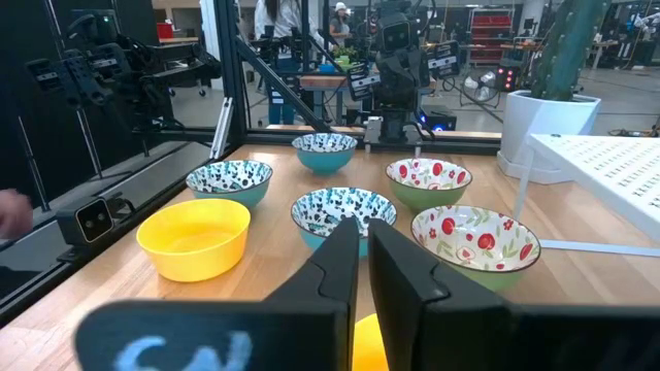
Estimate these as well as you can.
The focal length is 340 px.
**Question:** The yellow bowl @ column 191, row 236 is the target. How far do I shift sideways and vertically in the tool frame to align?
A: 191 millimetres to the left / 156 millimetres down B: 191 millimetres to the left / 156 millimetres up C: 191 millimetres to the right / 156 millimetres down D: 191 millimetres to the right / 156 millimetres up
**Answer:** A

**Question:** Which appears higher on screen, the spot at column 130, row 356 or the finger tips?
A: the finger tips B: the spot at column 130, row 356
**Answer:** A

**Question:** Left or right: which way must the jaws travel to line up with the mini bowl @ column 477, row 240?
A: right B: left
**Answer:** A

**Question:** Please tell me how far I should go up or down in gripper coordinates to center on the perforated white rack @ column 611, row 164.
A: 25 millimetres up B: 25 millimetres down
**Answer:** B

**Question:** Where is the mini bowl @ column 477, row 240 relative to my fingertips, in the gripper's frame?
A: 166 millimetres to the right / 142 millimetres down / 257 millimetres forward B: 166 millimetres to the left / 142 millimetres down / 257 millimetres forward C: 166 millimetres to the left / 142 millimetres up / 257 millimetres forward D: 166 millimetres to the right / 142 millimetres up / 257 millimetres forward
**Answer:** A

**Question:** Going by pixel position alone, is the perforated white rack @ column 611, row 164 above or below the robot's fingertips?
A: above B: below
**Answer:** A

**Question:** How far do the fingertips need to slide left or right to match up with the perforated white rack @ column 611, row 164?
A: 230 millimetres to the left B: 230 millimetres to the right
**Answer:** B

